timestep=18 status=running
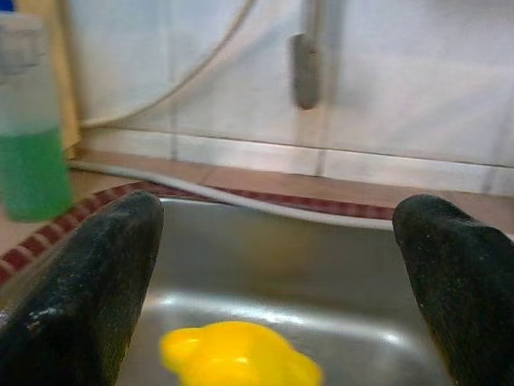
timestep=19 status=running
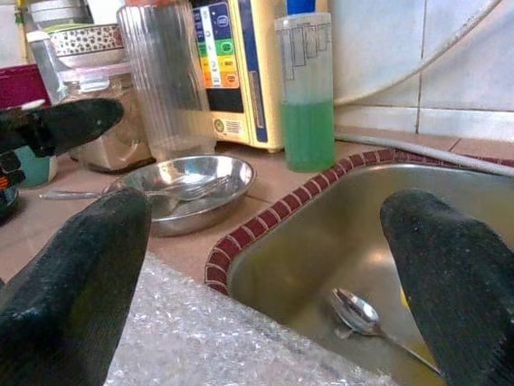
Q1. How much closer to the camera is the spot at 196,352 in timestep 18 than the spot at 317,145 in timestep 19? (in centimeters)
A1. 8.7

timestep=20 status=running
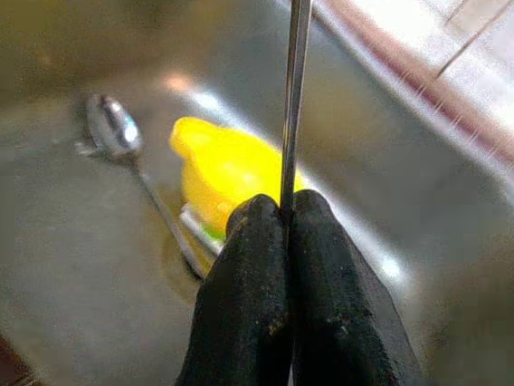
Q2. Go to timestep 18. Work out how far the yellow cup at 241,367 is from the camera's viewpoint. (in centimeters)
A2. 33.5

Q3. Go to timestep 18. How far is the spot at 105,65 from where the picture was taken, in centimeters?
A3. 43.7

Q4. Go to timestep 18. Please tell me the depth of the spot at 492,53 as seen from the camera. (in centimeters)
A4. 37.9

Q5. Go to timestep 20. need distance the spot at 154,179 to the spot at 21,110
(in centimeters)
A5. 11.2

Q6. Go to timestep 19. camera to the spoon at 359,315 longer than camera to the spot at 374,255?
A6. no

